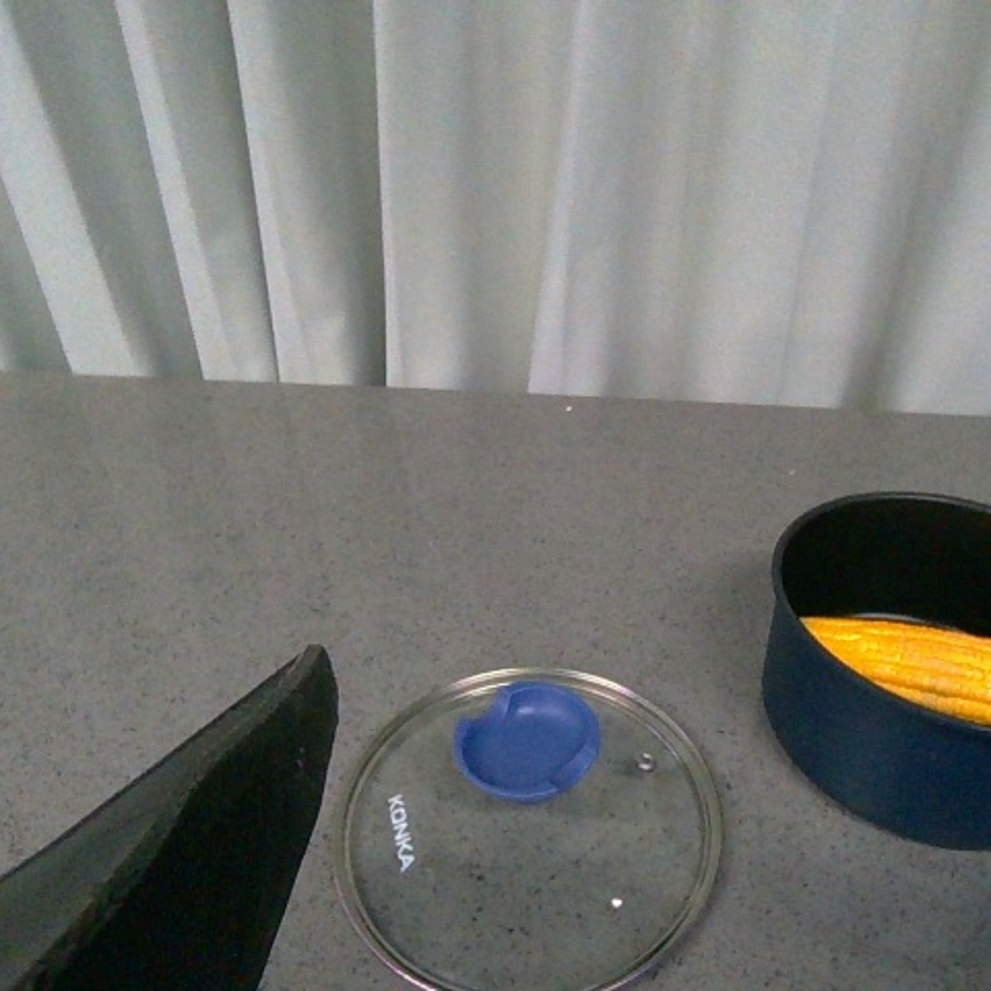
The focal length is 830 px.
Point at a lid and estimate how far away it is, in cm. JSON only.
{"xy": [550, 868], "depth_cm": 33.8}
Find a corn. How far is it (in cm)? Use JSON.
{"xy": [940, 669], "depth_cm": 36.9}
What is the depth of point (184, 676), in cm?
43.3
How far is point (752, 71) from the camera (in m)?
0.585
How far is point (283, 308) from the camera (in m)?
0.706
